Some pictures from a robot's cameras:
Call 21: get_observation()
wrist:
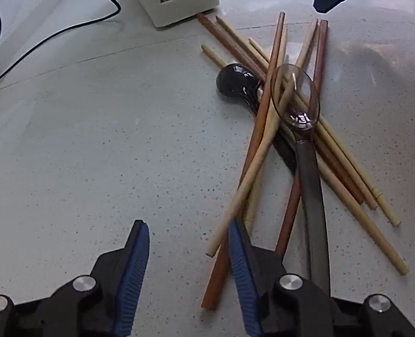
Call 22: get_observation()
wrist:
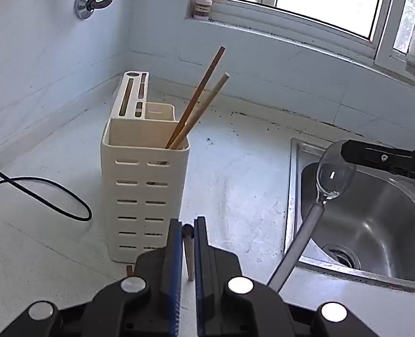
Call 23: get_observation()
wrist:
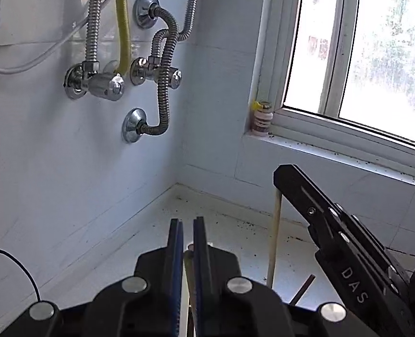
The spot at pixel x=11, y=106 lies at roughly 28 cm from the camera.
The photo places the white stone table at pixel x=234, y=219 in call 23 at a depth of 74 cm.
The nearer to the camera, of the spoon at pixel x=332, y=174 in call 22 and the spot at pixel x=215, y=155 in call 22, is the spoon at pixel x=332, y=174 in call 22.
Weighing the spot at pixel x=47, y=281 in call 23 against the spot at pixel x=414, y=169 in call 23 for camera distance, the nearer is the spot at pixel x=47, y=281 in call 23.
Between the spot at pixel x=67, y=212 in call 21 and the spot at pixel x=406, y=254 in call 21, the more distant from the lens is the spot at pixel x=67, y=212 in call 21.
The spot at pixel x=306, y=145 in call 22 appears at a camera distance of 69 cm.
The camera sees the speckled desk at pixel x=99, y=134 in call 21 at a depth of 23 cm.
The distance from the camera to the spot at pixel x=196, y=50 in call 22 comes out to 73 cm.
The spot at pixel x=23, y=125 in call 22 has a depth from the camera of 47 cm.
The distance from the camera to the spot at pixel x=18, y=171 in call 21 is 23 cm.
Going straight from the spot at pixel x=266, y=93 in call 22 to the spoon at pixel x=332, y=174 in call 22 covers 55 cm.
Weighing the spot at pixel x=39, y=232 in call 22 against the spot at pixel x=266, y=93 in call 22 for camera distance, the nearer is the spot at pixel x=39, y=232 in call 22.
